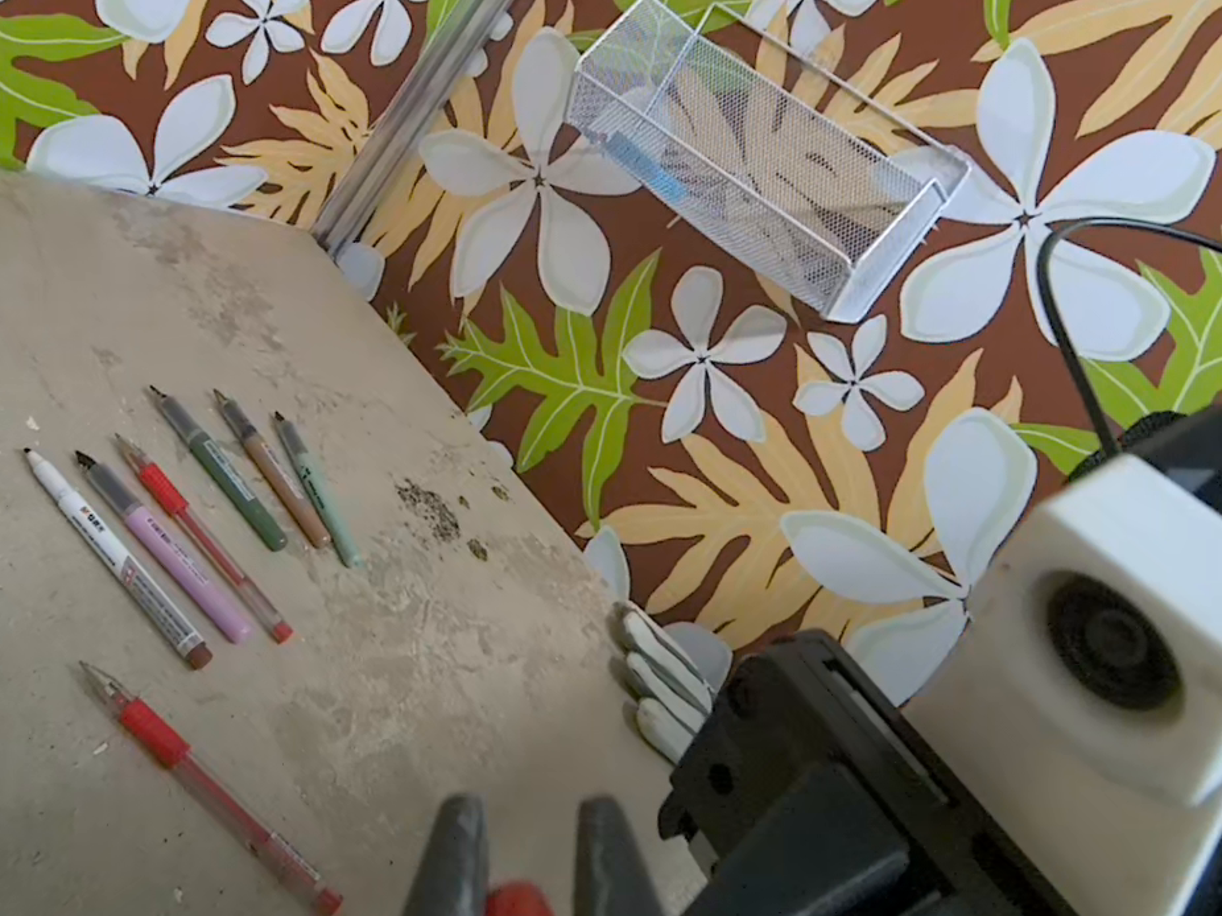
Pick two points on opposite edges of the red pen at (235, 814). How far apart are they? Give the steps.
True size: about 13.7 cm
Opposite edges: (83, 663), (334, 912)
Apparent size = sqrt((334 - 83)^2 + (912 - 663)^2) = 354 px
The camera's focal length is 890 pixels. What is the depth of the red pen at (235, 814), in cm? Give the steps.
Depth = focal length * true size / apparent size = 890 * 13.7 / 354 = 34.4 cm
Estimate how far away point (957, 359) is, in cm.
68.9
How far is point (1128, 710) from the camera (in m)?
0.120
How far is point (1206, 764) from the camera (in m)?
0.113
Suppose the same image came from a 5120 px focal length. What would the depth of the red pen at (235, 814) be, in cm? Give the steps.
Depth = focal length * true size / apparent size = 5120 * 13.7 / 354 = 198.1 cm
